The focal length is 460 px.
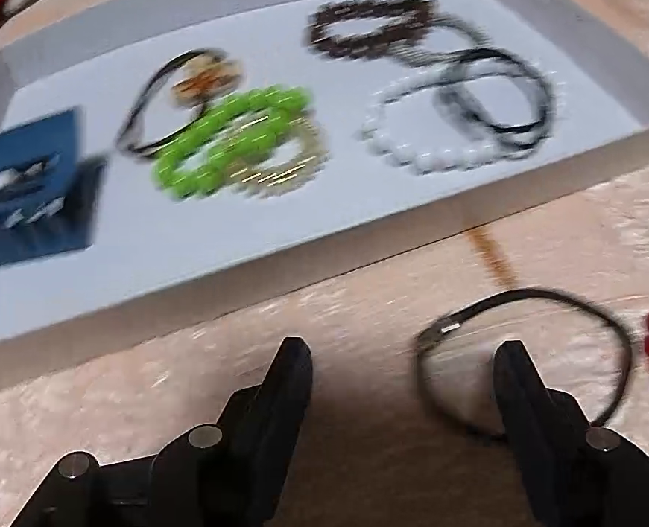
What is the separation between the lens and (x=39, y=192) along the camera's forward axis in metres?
0.145

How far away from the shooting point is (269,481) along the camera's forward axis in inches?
3.25

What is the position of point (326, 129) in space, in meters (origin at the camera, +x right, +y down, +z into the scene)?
(0.000, -0.056, 0.188)

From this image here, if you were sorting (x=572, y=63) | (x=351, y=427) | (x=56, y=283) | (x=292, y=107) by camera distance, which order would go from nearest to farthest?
(x=351, y=427)
(x=56, y=283)
(x=292, y=107)
(x=572, y=63)

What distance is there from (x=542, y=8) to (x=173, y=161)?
231 mm

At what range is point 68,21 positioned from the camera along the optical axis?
0.718ft

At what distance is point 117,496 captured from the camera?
0.245 ft

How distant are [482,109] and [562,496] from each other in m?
0.173

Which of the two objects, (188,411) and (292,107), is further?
(292,107)

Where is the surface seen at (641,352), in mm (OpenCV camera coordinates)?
(104, 31, 125)

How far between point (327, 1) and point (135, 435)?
0.859 feet

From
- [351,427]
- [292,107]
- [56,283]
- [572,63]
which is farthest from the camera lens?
[572,63]

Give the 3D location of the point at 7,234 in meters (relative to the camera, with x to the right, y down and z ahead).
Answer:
(-0.119, -0.009, 0.141)

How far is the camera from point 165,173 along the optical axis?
16.9 centimetres

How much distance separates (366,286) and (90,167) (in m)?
0.136

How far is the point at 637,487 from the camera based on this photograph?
0.057m

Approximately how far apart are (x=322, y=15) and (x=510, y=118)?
121mm

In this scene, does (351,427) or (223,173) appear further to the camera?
(223,173)

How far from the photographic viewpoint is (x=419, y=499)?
10.9cm

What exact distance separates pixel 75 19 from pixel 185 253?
0.186m

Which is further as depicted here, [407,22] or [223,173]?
[407,22]

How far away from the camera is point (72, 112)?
15.5 cm

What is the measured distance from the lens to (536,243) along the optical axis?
152 mm
